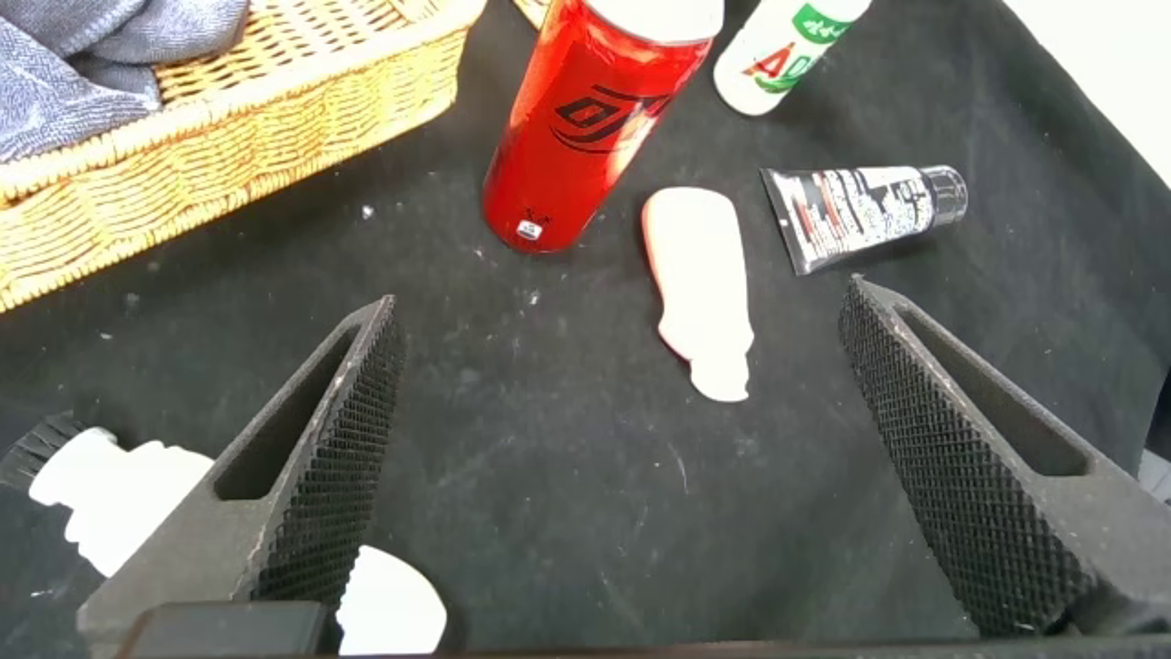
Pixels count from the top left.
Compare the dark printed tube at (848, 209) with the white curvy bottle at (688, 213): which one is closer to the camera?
the white curvy bottle

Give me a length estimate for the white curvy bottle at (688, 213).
11.6 centimeters

